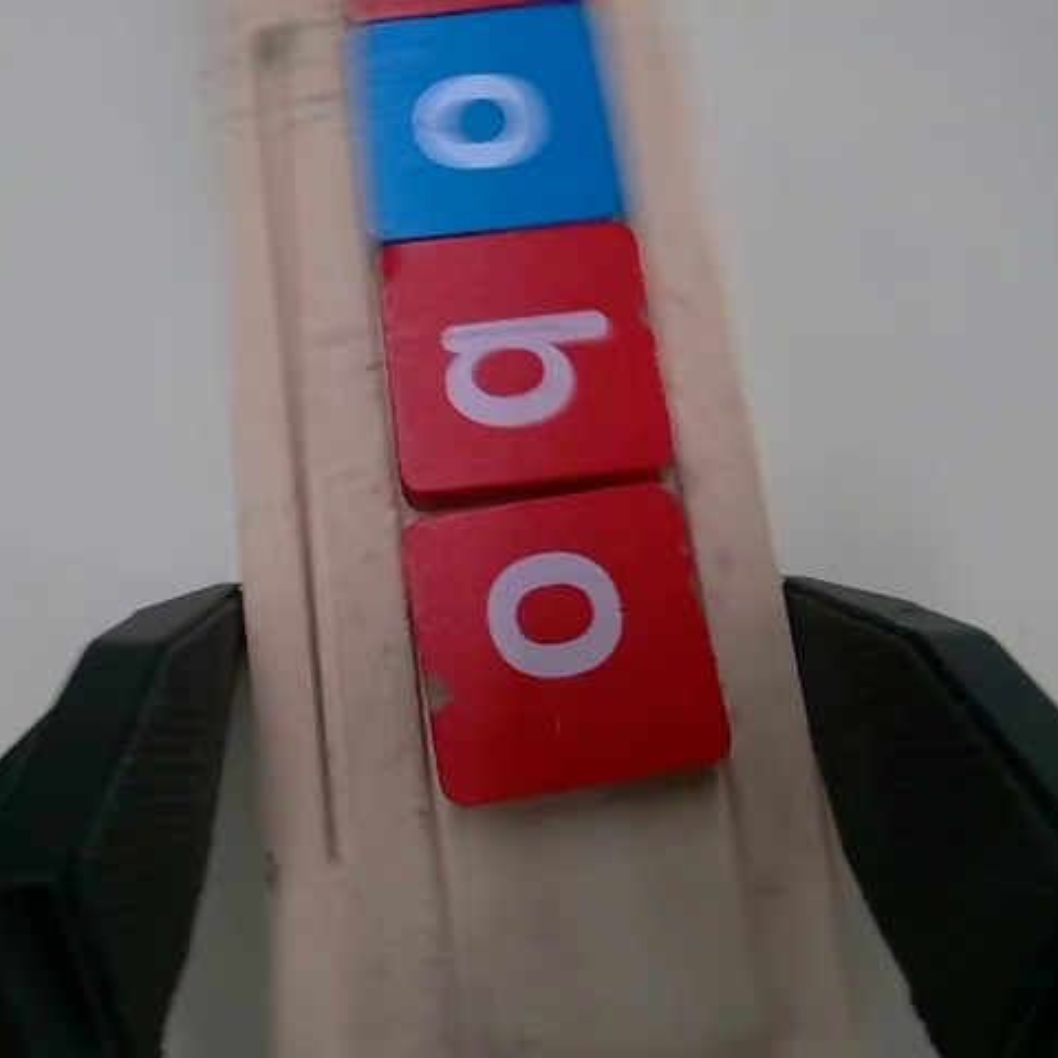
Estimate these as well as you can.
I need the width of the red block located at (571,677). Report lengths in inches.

1.1

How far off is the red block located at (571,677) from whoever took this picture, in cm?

8.6

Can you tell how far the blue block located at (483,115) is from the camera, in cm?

10.4

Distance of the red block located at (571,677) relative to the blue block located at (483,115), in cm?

6.7

